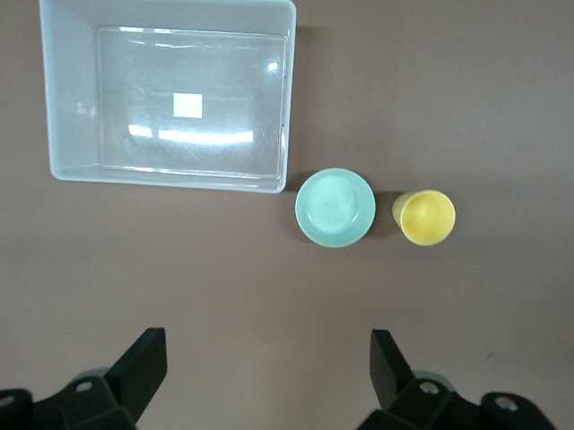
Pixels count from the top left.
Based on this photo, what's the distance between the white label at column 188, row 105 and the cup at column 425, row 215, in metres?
0.410 metres
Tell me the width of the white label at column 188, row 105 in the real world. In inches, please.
1.8 inches
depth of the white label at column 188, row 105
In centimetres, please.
54.4 centimetres
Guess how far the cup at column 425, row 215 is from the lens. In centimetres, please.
54.5 centimetres
